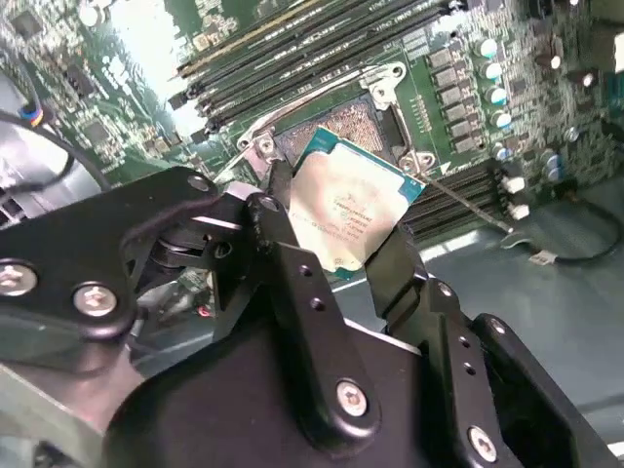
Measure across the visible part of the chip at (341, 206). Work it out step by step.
Physical span ≈ 4.3 cm
Edges: (292, 177), (388, 234)
Apparent span = √((388 − 292)² + (234 − 177)²) = 112 px
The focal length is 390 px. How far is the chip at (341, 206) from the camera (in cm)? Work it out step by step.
Depth = focal length × physical span / apparent span = 390 × 4.3 / 112 = 15.0 cm
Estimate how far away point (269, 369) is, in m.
0.07
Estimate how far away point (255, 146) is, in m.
0.23
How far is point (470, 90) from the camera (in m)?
0.21
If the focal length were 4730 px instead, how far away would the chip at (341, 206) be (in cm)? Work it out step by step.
Depth = focal length × physical span / apparent span = 4730 × 4.3 / 112 = 181.6 cm
